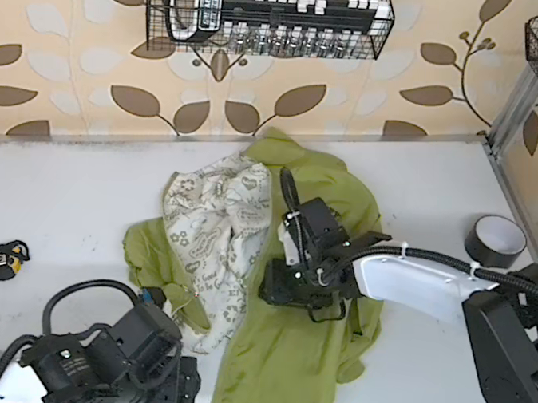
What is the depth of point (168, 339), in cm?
61.1
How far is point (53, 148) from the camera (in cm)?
123.0
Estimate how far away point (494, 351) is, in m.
0.500
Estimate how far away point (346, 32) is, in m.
0.876
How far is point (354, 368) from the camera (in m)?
0.872
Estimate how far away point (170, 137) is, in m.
1.259
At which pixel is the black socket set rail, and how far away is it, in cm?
(270, 17), 86.0 cm
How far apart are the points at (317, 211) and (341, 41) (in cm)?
28.3
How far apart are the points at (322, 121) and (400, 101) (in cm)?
15.9
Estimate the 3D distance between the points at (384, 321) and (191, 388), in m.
0.412
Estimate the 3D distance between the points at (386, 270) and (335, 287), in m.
0.082
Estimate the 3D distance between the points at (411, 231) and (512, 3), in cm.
43.1
